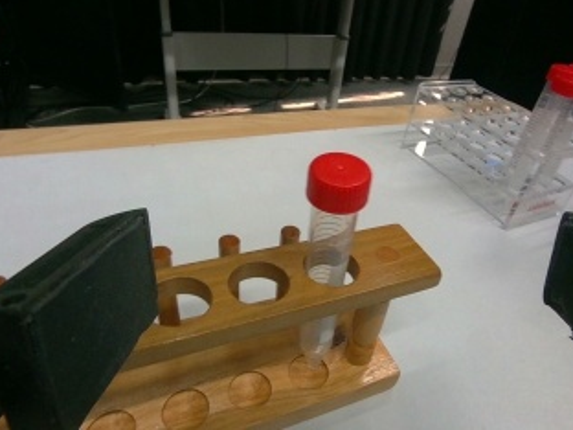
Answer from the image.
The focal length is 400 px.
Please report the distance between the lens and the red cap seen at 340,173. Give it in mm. About 126 mm from the camera.
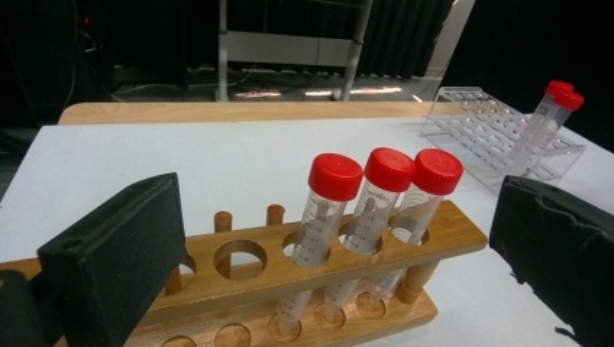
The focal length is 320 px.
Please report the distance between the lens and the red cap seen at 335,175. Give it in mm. About 118 mm from the camera.
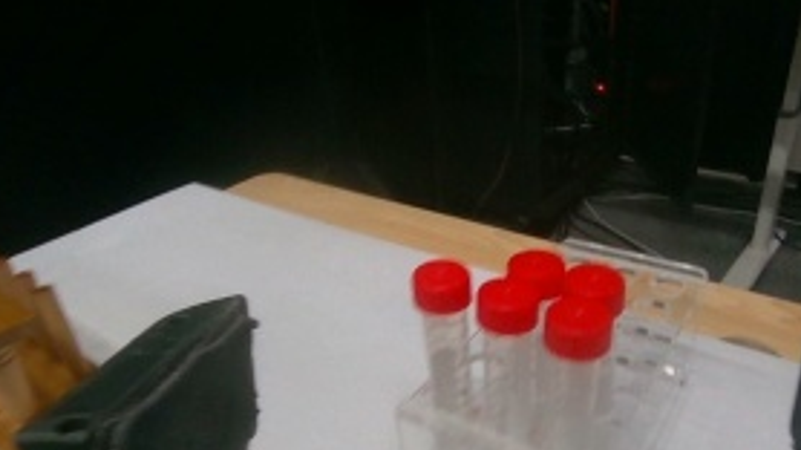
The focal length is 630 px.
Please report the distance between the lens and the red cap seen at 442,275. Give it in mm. About 214 mm from the camera.
